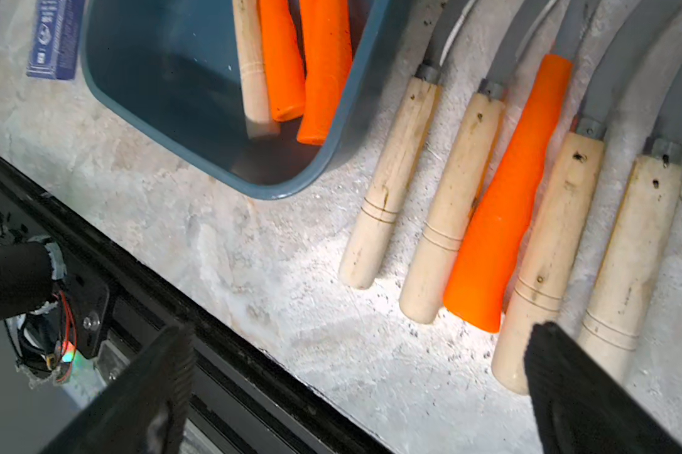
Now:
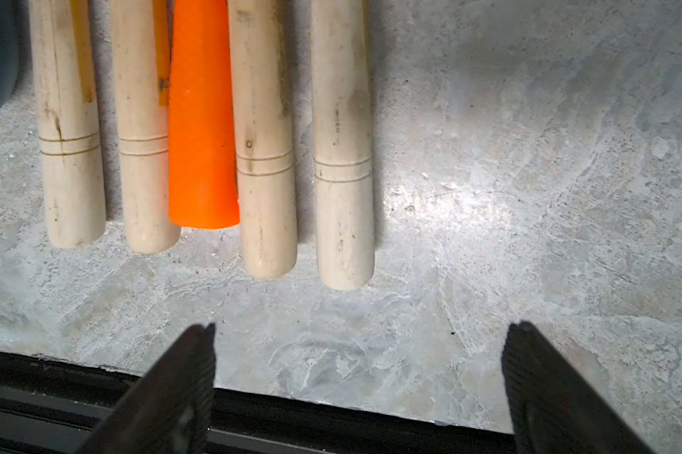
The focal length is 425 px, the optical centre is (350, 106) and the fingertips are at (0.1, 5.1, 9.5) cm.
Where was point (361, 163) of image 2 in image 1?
[635, 338]
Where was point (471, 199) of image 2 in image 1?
out of view
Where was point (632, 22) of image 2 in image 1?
out of view
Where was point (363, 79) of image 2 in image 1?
[655, 271]
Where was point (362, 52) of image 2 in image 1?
[661, 250]
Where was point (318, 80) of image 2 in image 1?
[618, 256]
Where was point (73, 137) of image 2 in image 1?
[391, 210]
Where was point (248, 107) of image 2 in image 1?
[550, 252]
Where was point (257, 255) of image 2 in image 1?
[513, 368]
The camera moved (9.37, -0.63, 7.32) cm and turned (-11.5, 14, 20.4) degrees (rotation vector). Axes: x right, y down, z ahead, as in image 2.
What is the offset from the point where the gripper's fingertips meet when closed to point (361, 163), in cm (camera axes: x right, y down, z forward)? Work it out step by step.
Match in image 1: (635, 338)
Lens distortion: small
Corrected for the turn = (635, 338) rotated by (11.5, -14, -20.4) degrees = (530, 143)
Parallax in x = 530 - 361 = 169 px
Pixels from centre = 530 - 350 = 180 px
Depth = (focal length * move right - pixels from centre * move ahead) / parallax = (425 * 9.37 - 180 * 7.32) / 169 = (3982.25 - 1317.6) / 169 = 2664.65 / 169 = 15.8 cm
Right of the camera = (x - centre x) * depth / focal length = (361 - 350) * 15.8 / 425 = 0.4 cm
Down from the camera = (y - centre y) * depth / focal length = (163 - 106) * 15.8 / 425 = 2.1 cm
Offset = (right, down, depth) - fingertips = (0.4, 2.1, 15.8) - (0.1, 5.1, 9.5) = (0.3, -3.0, 6.3) cm
If I closed now, would that point be between the fingertips? no
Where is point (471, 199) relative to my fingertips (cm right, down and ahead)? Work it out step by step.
Match in image 1: out of view, so can't triangulate
Depth ≈ 17.6 cm
Right of the camera ≈ 5.0 cm
Down from the camera ≈ 3.6 cm
Offset = (right, down, depth) - fingertips = (5.0, 3.6, 17.6) - (0.1, 5.1, 9.5) = (4.9, -1.5, 8.1) cm
If I closed now, would that point be between the fingertips? no
